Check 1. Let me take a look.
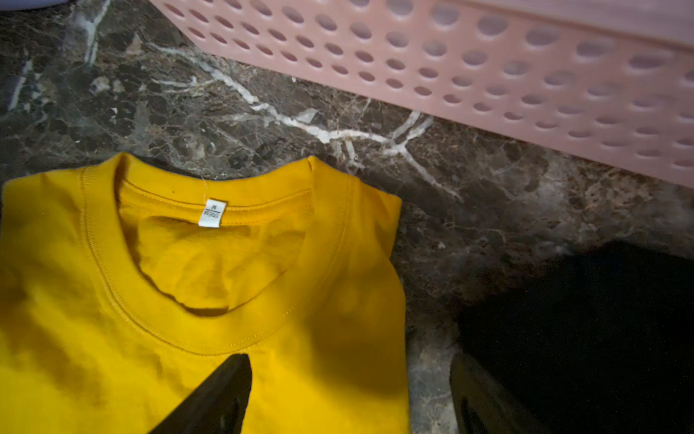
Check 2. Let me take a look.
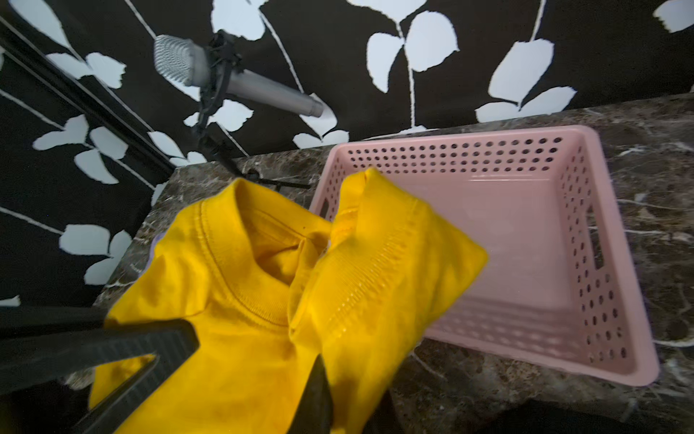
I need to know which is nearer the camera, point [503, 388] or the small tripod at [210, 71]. Point [503, 388].
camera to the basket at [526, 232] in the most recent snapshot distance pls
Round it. 12 inches.
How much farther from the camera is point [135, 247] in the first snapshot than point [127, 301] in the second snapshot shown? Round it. 1 inch.
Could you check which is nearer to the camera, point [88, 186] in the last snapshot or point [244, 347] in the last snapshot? Point [244, 347] in the last snapshot.
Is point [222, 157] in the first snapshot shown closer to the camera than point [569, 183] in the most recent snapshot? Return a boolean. True
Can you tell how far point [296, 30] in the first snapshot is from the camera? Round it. 4 inches.
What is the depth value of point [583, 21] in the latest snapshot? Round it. 12 inches.
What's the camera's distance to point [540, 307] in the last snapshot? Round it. 11 inches.
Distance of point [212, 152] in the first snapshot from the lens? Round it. 6 inches.
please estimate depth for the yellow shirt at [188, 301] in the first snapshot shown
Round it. 6 inches.
